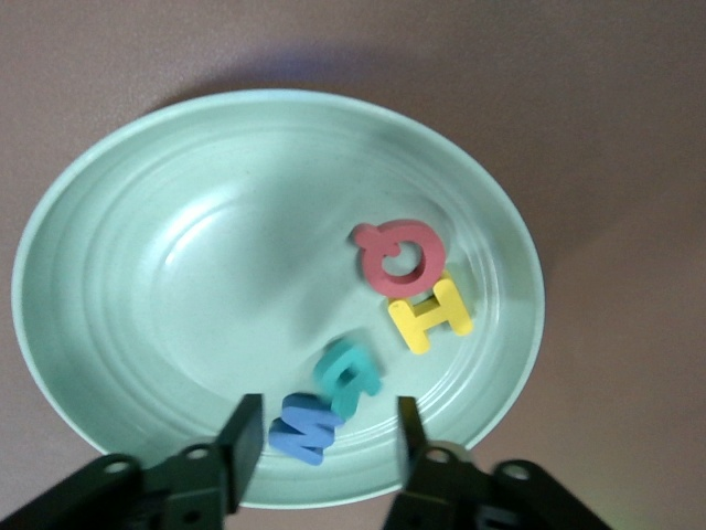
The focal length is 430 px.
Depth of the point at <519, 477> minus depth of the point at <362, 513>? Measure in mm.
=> -170 mm
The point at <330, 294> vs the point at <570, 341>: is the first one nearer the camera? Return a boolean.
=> true
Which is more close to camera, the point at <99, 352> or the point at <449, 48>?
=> the point at <449, 48>
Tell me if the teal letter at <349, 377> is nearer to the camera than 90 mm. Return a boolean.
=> false
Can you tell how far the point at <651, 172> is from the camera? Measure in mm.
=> 168 mm
